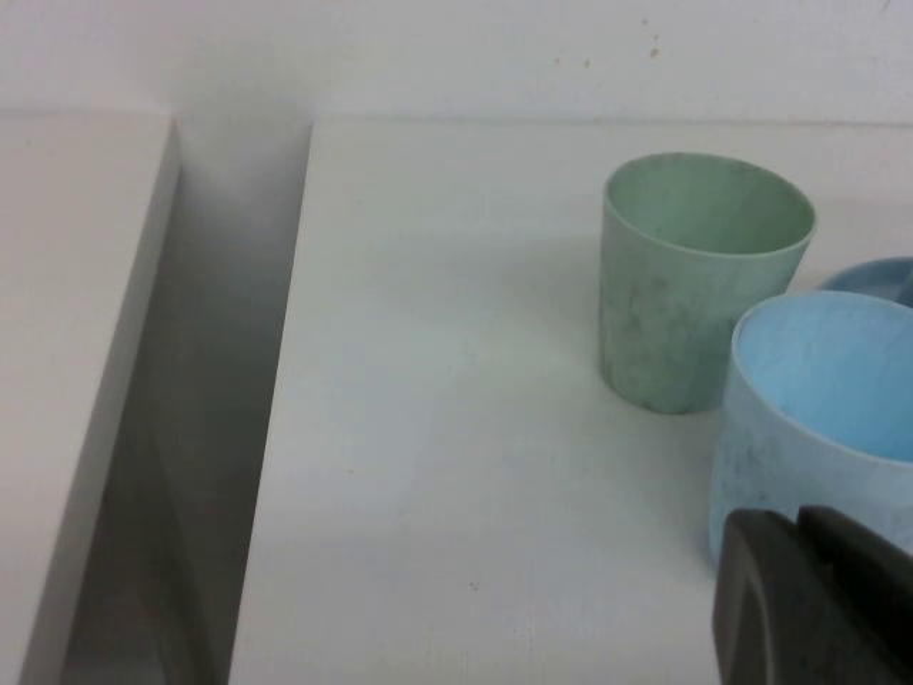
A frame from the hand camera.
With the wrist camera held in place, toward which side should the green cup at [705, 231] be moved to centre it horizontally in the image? left
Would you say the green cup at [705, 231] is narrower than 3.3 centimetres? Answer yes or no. No.
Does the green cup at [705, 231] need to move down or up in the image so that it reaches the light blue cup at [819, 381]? down
